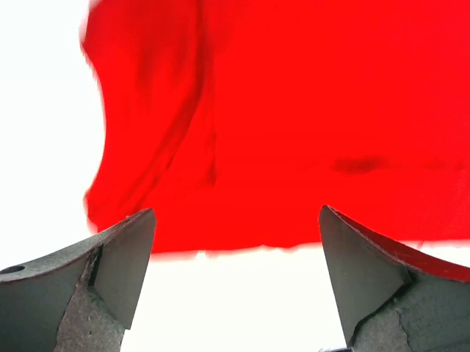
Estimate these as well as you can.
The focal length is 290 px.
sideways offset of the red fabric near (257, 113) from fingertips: right by 17 mm
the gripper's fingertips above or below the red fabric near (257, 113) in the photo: below
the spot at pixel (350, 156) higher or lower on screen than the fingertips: higher
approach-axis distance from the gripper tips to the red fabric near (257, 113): 116 mm
